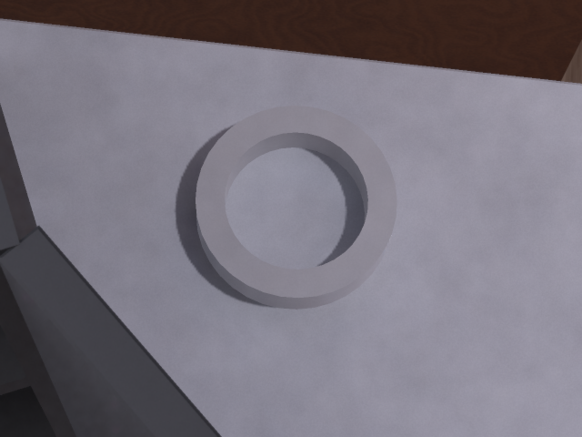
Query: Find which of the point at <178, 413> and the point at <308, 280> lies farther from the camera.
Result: point at <308, 280>
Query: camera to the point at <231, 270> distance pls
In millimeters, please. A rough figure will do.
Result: 910
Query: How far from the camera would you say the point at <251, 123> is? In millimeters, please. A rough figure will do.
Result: 935
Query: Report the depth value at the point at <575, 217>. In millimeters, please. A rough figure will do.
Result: 951
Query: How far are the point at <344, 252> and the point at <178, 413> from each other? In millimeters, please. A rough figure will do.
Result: 471
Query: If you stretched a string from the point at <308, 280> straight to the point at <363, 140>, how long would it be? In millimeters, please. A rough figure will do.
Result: 83
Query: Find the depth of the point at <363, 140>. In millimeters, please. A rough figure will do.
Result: 934
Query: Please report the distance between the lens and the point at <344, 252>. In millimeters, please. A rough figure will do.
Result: 915
